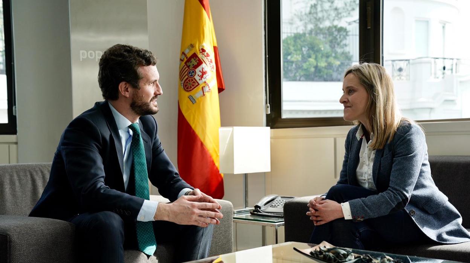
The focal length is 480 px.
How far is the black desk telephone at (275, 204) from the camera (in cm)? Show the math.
Edge pixels: (250, 213), (294, 197)
Physical span parallel to the image plane ≈ 27.0 cm
Apparent span = √((294 − 250)² + (213 − 197)²) = 47 px
Depth = focal length × physical span ÷ apparent span = 480 × 27.0 ÷ 47 = 275.7 cm
